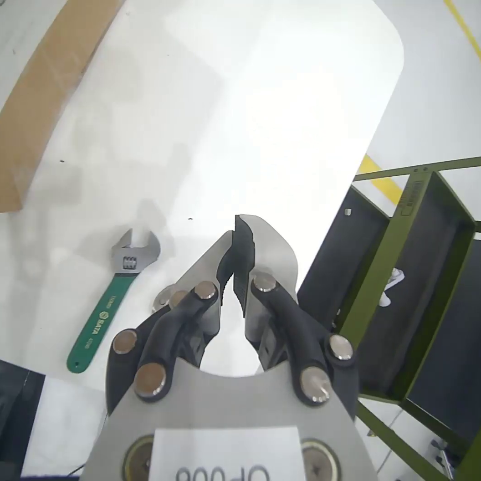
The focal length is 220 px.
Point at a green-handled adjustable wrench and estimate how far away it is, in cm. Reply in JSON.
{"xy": [129, 261], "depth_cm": 21.3}
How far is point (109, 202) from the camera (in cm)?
20.7
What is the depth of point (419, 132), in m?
1.221
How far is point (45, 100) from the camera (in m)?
0.160
